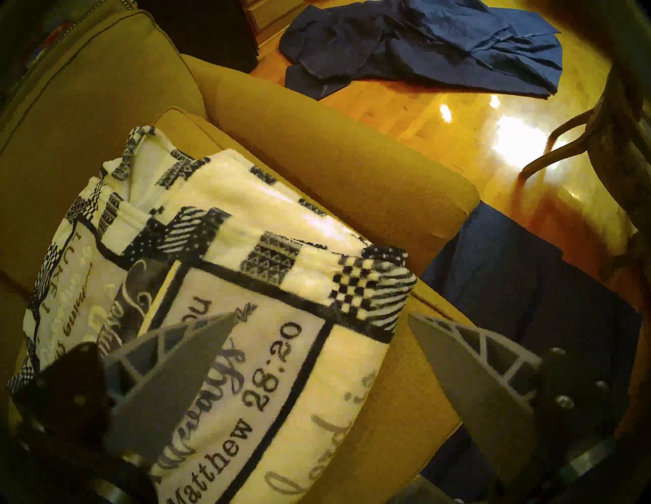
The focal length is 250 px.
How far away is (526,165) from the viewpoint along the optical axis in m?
0.945

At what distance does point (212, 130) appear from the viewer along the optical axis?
402mm

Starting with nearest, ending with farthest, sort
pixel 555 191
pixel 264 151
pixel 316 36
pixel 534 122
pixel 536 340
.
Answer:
pixel 264 151 < pixel 536 340 < pixel 555 191 < pixel 534 122 < pixel 316 36

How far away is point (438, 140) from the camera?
1.087 metres

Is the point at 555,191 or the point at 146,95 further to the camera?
the point at 555,191

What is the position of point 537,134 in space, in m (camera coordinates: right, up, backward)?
(1.065, 0.564, -1.010)

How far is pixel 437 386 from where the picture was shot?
0.259 metres

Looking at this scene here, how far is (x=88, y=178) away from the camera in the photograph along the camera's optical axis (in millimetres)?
399

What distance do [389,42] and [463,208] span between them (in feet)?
4.666

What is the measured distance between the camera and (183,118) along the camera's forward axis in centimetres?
40.1

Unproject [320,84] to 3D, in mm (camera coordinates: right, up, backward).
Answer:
(-5, 923, -1310)

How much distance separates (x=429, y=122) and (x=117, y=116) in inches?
47.96

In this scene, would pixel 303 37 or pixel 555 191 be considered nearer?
pixel 555 191

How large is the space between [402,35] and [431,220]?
1.586m

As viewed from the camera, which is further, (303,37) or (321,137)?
(303,37)

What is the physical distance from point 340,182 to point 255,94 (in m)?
0.274

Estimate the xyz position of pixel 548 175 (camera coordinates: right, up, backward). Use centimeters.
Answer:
(103.6, 33.8, -95.1)

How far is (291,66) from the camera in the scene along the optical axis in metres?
1.383

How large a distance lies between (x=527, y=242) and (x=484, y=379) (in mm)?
1108

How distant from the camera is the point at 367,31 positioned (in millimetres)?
1323

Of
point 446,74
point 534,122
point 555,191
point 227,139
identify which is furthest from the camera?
point 446,74

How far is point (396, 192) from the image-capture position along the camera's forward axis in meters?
0.359

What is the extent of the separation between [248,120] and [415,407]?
1.782 ft
